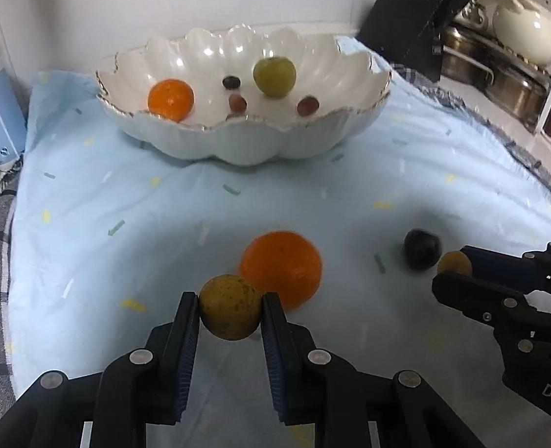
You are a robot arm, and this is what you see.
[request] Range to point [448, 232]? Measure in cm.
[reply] 21.7 cm
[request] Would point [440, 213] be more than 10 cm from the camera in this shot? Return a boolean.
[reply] true
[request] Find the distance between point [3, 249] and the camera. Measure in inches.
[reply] 6.2 in
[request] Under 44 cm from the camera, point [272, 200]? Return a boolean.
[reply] true
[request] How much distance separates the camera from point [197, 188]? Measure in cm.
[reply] 22.1 cm
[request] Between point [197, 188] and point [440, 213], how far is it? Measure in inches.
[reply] 7.9 in
